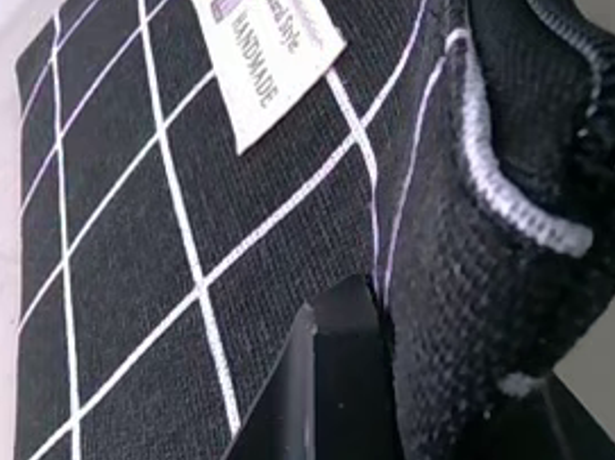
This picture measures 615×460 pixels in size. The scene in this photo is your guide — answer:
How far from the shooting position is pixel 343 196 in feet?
0.408

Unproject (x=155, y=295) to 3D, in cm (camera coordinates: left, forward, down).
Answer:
(2.5, 14.8, 1.1)

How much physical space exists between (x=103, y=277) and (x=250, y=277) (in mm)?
42

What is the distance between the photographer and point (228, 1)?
0.177 meters

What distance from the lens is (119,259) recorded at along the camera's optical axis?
16.2 cm

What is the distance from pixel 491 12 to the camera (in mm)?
78

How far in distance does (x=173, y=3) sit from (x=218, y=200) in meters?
0.067

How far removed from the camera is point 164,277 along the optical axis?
0.487ft

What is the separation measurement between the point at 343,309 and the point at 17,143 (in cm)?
15.4

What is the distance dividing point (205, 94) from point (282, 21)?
0.069ft

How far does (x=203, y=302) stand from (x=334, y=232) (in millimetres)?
27

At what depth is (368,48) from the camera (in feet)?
0.437

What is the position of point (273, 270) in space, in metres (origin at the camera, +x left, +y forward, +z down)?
(0.005, 0.129, 0.006)

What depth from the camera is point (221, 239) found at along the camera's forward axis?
0.142 m

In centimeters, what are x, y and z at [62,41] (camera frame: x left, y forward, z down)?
(6.3, 23.1, -4.8)

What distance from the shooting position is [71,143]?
0.652 feet

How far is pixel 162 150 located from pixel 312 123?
41 mm

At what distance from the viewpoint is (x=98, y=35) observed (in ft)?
0.710

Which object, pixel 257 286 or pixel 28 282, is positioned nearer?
pixel 257 286
